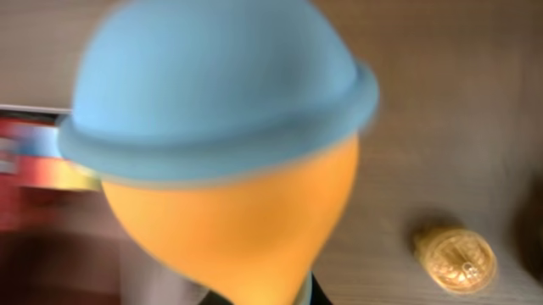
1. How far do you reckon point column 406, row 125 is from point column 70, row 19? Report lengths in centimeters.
31.8 centimeters
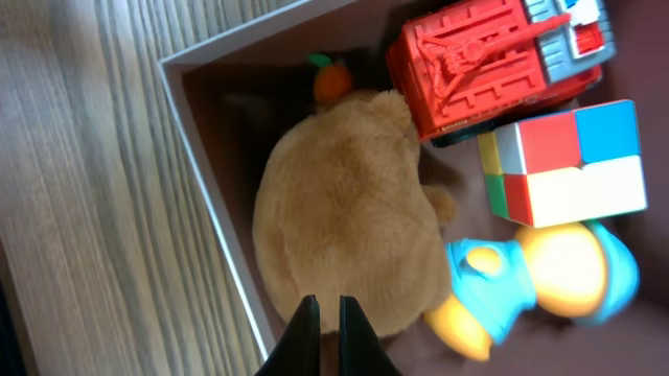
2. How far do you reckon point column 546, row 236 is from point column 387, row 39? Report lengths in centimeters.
12.2 centimeters
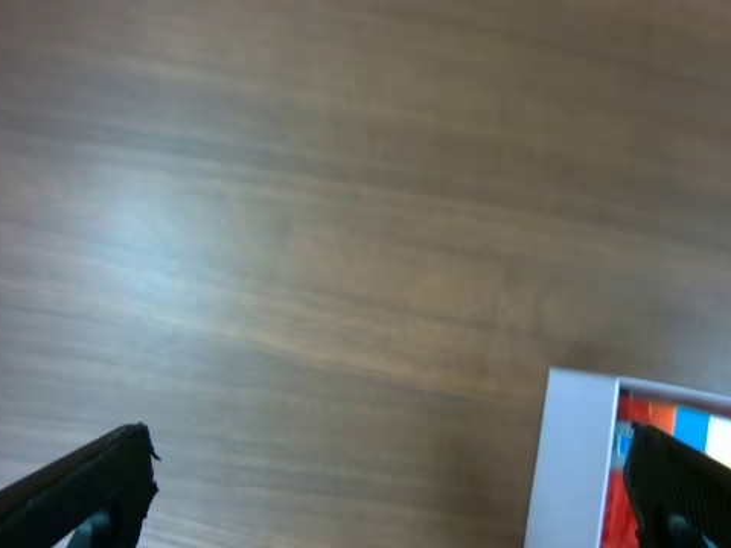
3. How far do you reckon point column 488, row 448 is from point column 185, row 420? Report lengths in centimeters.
21.3 centimeters
